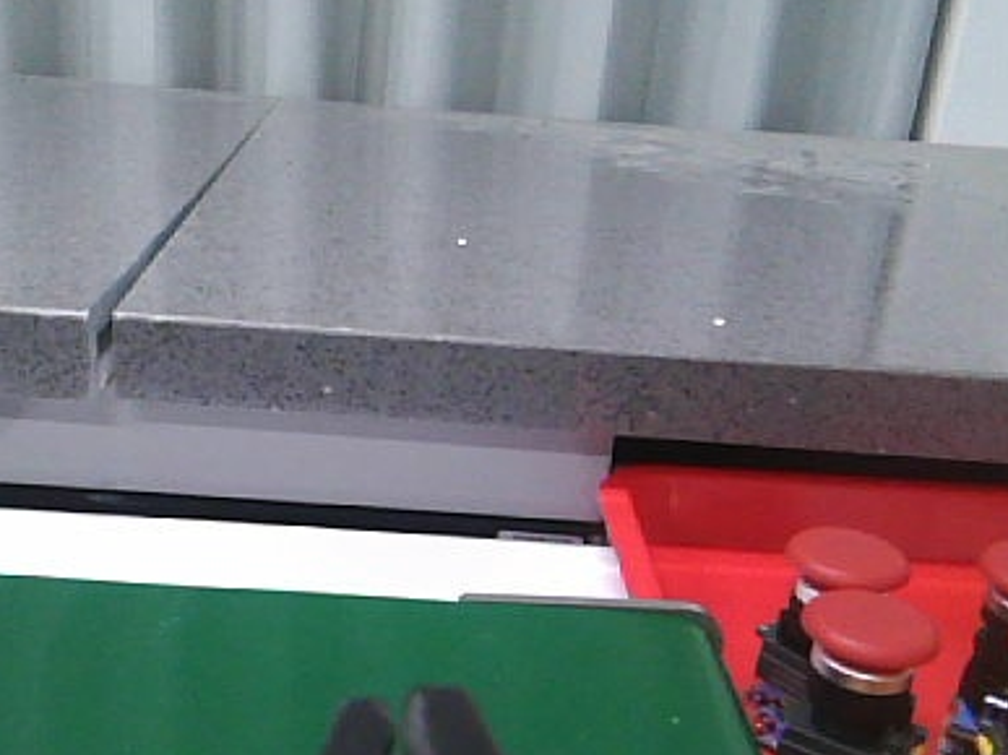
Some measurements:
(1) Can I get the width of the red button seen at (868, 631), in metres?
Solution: 0.035 metres
